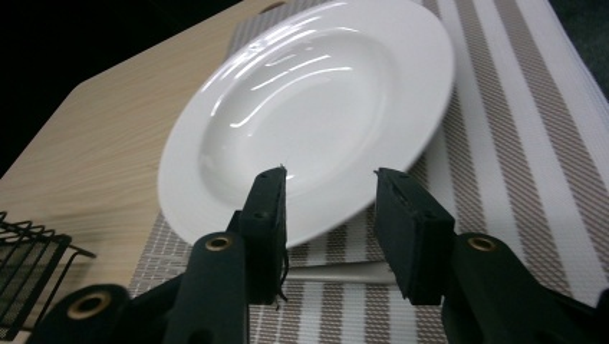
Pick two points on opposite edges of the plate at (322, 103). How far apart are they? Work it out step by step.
Actual span ≈ 19.9 cm
Opposite edges: (172, 228), (439, 23)
Span in the image = √((439 − 172)² + (228 − 23)²) = 337 px
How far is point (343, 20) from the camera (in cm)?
23.9
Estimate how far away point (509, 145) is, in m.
0.16
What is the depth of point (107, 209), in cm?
31.6
